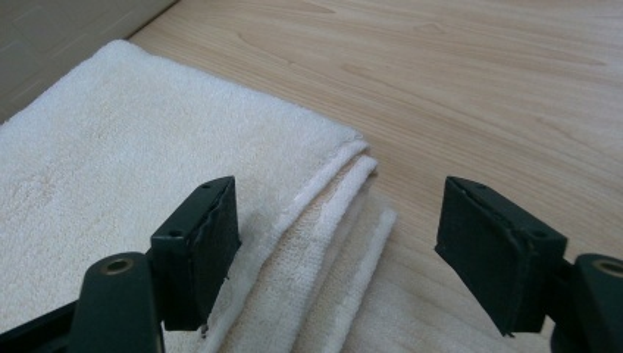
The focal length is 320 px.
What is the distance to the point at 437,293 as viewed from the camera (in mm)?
128

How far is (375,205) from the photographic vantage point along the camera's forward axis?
0.130 m

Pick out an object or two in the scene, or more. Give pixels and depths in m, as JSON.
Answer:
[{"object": "stacked layers", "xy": [329, 221], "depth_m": 0.098}]

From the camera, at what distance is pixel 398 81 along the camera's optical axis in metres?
0.195

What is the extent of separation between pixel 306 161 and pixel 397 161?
7.3 centimetres

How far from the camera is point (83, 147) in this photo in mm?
126

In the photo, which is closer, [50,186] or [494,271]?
[494,271]

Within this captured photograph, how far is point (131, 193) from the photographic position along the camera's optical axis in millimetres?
117

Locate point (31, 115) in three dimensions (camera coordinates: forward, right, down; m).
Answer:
(0.135, -0.119, -0.026)

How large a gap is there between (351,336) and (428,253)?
0.154 feet

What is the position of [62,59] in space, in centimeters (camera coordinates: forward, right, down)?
(22.2, -17.4, -8.2)

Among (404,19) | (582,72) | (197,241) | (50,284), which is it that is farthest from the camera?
(404,19)

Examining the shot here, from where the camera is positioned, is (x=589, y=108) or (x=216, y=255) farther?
(x=589, y=108)

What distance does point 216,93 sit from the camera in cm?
13.0

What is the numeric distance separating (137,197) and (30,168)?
0.047m

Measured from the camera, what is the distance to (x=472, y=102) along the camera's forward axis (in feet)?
0.588

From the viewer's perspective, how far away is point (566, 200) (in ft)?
0.466

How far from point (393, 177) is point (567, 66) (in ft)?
0.424
